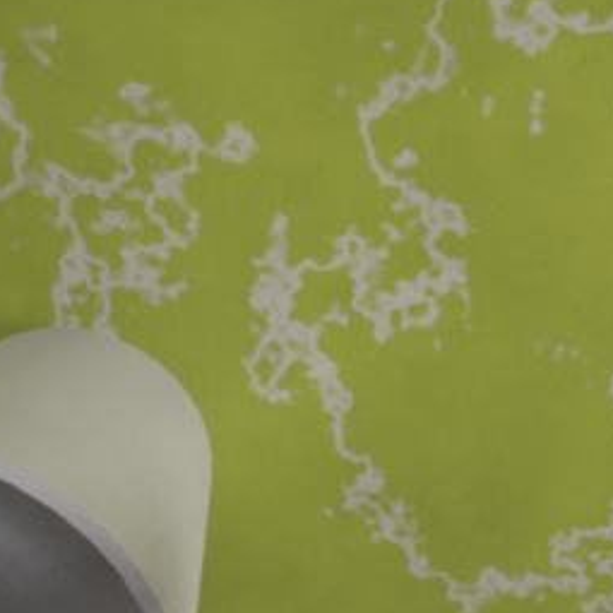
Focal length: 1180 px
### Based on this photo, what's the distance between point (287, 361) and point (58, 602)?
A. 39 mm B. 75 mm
B

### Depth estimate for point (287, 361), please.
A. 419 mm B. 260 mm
B

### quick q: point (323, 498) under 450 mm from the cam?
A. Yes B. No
A

